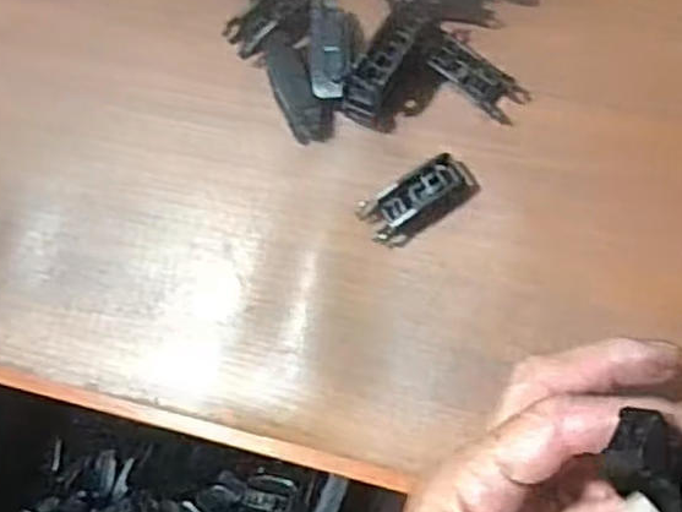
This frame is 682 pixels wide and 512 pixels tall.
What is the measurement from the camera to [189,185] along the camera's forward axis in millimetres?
379

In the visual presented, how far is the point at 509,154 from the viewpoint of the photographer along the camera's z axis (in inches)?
13.77

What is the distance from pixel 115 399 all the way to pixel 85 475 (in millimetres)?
651

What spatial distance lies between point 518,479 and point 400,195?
15.5 cm

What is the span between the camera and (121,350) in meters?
0.372

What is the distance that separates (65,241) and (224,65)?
0.365 feet

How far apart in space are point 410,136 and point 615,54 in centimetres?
9.9

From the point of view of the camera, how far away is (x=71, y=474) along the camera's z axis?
0.965 meters

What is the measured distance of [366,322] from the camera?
352 millimetres

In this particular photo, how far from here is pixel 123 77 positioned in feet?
1.300

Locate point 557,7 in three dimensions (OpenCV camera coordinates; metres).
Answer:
(0.100, -0.114, 0.356)

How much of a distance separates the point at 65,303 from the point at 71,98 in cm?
10.0

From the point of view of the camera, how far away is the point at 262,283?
36.3cm

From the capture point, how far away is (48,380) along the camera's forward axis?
1.228ft

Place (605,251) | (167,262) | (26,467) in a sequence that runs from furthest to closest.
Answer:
(26,467) → (167,262) → (605,251)

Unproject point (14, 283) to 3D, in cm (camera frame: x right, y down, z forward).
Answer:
(-15.3, 1.3, 39.0)

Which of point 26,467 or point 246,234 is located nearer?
point 246,234

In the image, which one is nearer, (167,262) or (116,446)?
(167,262)

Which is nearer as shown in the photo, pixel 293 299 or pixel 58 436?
pixel 293 299

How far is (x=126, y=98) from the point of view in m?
0.393

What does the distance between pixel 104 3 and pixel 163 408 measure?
20.3 cm

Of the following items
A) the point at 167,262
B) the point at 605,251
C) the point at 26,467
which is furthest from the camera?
the point at 26,467

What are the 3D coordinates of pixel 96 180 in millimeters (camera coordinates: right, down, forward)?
(-115, -36, 388)
